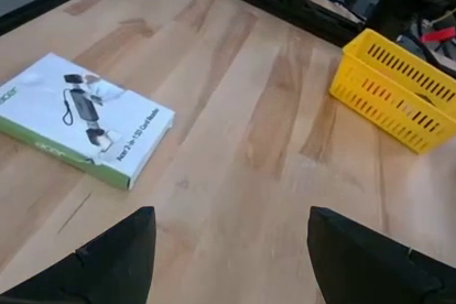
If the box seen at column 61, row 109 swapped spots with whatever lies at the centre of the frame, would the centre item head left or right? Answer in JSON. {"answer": "left"}
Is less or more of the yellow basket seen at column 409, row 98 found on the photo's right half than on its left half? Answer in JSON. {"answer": "more"}
